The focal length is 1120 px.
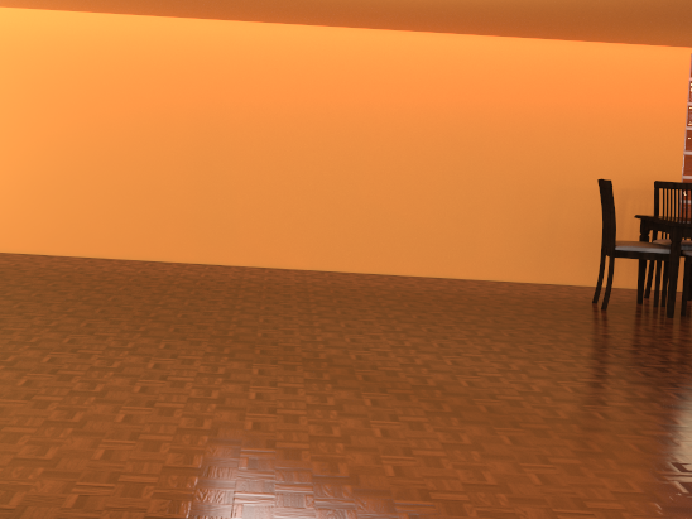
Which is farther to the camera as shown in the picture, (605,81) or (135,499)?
(605,81)

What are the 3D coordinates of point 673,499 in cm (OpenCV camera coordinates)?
(91, 66, 322)

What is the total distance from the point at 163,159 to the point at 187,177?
21 cm

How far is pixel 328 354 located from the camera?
499 centimetres

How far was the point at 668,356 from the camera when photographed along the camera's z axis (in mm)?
5515

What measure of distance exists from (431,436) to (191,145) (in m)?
4.68

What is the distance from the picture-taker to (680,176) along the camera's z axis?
819cm

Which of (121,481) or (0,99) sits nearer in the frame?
(121,481)

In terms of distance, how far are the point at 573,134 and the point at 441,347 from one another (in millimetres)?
3293

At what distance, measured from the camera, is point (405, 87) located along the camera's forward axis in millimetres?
8003

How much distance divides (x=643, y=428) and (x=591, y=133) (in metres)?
4.42

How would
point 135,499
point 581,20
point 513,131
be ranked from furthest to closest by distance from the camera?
point 513,131 > point 581,20 > point 135,499

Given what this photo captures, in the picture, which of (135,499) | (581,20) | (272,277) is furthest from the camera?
(272,277)

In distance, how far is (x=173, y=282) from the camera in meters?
6.99

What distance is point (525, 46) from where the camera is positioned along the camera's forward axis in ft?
26.3

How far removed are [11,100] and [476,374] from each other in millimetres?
4557

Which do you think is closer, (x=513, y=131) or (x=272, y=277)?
(x=272, y=277)

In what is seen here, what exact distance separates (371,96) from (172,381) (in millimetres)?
4198

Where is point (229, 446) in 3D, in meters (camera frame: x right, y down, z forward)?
(-0.35, 0.56, 3.41)

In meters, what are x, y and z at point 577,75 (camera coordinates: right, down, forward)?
(1.66, -1.32, 8.06)

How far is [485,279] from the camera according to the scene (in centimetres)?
819

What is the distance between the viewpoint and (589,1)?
18.5 feet

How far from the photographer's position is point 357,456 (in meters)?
3.41
